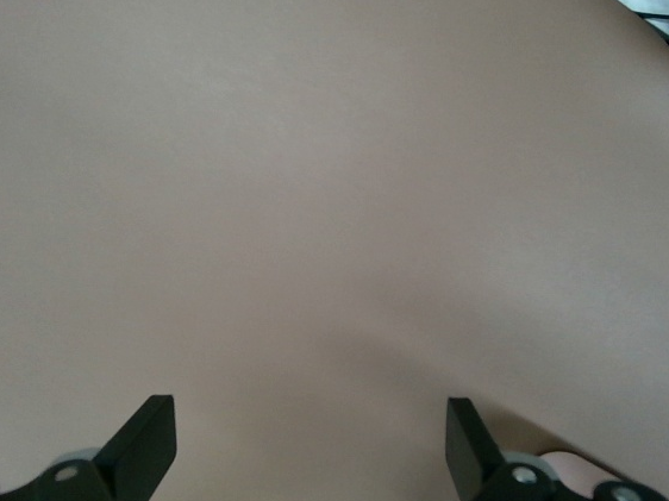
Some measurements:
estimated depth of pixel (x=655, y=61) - 51.5 cm
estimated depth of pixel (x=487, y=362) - 56.3 cm
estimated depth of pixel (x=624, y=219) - 53.7 cm
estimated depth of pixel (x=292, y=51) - 52.8 cm
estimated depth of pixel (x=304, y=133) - 53.8 cm
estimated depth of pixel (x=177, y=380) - 57.9 cm
